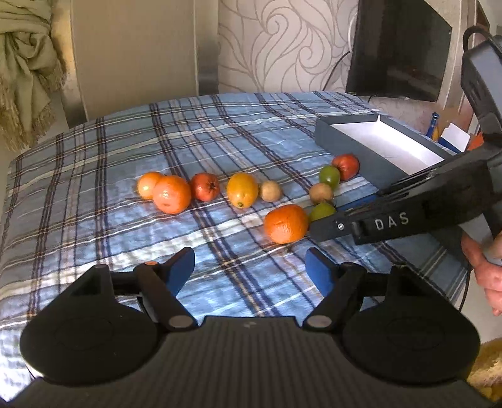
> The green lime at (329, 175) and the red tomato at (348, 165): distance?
Approximately 3.6 cm.
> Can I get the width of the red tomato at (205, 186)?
Approximately 2.9 cm.
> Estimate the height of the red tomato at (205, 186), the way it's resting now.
Approximately 2.6 cm.
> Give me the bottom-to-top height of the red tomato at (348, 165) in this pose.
Approximately 2.8 cm.
